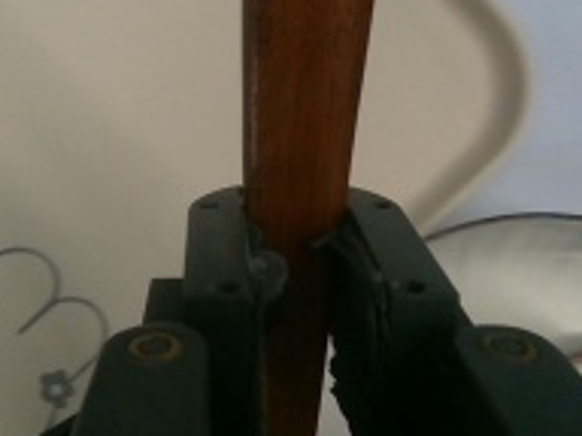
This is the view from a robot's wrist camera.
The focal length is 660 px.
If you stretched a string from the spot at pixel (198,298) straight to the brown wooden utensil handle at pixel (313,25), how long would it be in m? 0.036
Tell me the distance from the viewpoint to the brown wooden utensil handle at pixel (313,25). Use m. 0.081
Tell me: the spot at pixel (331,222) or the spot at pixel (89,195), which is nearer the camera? spot at pixel (331,222)
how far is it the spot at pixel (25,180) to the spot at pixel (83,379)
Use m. 0.068
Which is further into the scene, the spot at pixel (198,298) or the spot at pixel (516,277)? spot at pixel (516,277)
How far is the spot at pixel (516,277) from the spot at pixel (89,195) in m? 0.139
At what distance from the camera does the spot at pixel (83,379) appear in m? 0.210
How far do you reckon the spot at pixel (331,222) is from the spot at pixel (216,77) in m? 0.129
